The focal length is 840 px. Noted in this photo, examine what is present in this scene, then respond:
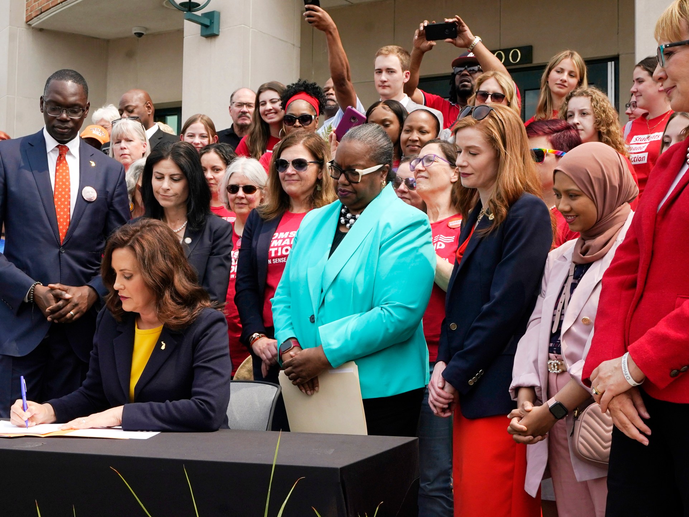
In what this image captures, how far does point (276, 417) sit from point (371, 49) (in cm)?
802

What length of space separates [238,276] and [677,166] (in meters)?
2.45

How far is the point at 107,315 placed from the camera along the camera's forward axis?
3.22 meters

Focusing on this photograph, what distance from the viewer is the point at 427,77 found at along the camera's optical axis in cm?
1052

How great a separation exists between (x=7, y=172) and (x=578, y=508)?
2789 mm

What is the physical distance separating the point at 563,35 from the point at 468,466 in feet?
25.0

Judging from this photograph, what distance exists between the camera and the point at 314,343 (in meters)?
3.50

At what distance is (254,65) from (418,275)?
6447mm

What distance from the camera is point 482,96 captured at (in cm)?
514

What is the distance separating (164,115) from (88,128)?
6183mm

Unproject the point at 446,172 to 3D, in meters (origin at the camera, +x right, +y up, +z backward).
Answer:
(0.52, 0.44, -4.27)

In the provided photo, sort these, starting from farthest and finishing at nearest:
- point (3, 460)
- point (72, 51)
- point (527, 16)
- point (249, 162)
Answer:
point (72, 51), point (527, 16), point (249, 162), point (3, 460)

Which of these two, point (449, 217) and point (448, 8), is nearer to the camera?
point (449, 217)

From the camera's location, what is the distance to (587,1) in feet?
30.9

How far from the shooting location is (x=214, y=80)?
9421 mm

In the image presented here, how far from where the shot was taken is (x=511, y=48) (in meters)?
9.84

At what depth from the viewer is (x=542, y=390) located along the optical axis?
2.81m

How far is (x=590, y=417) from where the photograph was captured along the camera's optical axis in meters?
2.65

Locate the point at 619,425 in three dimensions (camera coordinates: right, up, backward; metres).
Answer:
(0.68, -0.42, -2.08)

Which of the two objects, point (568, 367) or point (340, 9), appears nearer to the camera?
point (568, 367)

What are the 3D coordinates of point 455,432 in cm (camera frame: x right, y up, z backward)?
(41, -65, -312)

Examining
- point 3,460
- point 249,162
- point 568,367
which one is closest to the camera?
point 3,460
